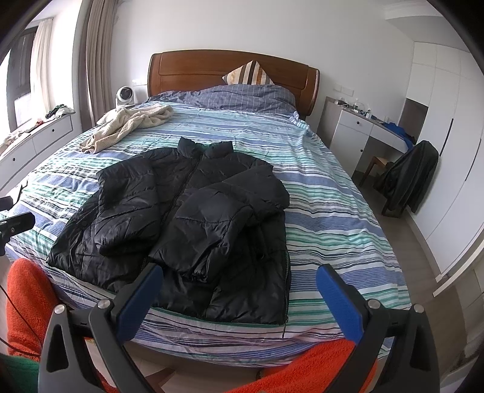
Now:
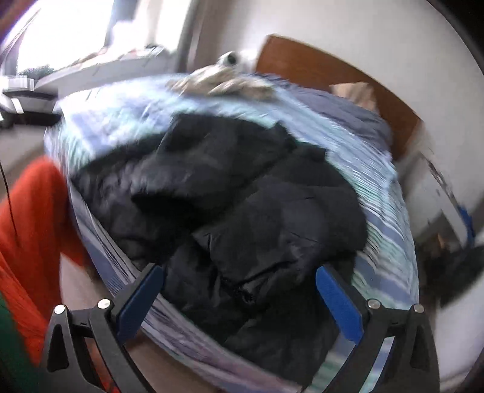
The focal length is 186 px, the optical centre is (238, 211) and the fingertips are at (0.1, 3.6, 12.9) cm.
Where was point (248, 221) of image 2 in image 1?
[180, 230]
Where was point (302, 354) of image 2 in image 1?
[263, 300]
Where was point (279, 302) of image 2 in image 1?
[229, 272]
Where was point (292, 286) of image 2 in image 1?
[225, 258]
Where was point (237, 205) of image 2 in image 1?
[169, 223]
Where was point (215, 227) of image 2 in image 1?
[160, 244]
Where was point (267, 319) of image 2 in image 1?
[225, 286]
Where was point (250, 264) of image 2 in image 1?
[192, 256]
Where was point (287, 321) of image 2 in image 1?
[240, 282]
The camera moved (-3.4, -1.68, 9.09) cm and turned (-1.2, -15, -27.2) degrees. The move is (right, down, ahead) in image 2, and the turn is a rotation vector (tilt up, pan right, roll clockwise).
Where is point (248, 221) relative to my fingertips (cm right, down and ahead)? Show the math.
In image 1: (180, 230)
Lens distortion: too large to triangulate
Depth by eye ≈ 22.6 cm
Right of the camera = (x - centre x) · depth / focal length = (248 - 238) · 22.6 / 186 = 1.2 cm
Down from the camera = (y - centre y) · depth / focal length = (221 - 211) · 22.6 / 186 = 1.2 cm
From the fingertips = (right, down, depth) - fingertips = (1.2, 1.2, 22.6) - (0.1, 3.6, 12.9) = (1.1, -2.4, 9.7) cm
Between the fingers? no
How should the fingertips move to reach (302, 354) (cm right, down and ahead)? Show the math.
In image 1: (263, 300)
Lens distortion: too large to triangulate
Depth by eye ≈ 15.4 cm
Right of the camera ≈ 7.2 cm
Down from the camera ≈ 16.2 cm
From the fingertips = (right, down, depth) - fingertips = (7.2, 16.2, 15.4) - (0.1, 3.6, 12.9) = (7.1, 12.6, 2.5) cm
Between the fingers? no
